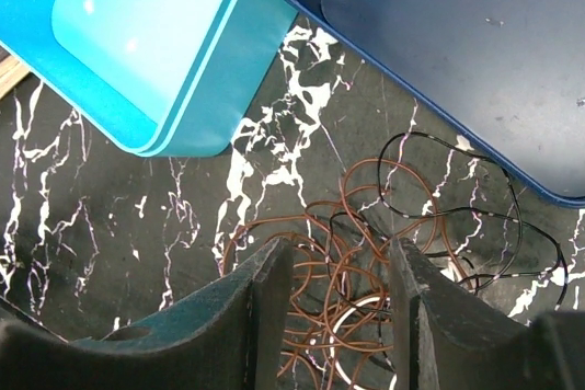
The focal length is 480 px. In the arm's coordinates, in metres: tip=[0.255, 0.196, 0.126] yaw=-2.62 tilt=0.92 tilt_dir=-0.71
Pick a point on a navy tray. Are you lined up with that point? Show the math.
Navy tray: pixel (565, 32)
Going straight down, the gripper lands at: (429, 218)
Offset right in the image ≈ 0.067 m
Offset up in the image ≈ 0.090 m
Image right, in the arm's axes = (cos(yaw), sin(yaw)) = (cos(-2.62), sin(-2.62)) = (-0.867, -0.498)
Image up, in the arm's axes = (-sin(yaw), cos(yaw)) = (0.498, -0.867)
Move = offset right × image right + offset up × image up = 0.067 × (-0.867, -0.498) + 0.090 × (0.498, -0.867) = (-0.013, -0.111) m
Target = tip + move = (0.255, 0.196) + (-0.013, -0.111) = (0.242, 0.085) m
Distance to move = √((-0.013)² + (-0.111)²) = 0.112 m
Lined up (within 0.02 m)? 0.112 ≥ 0.02, so no
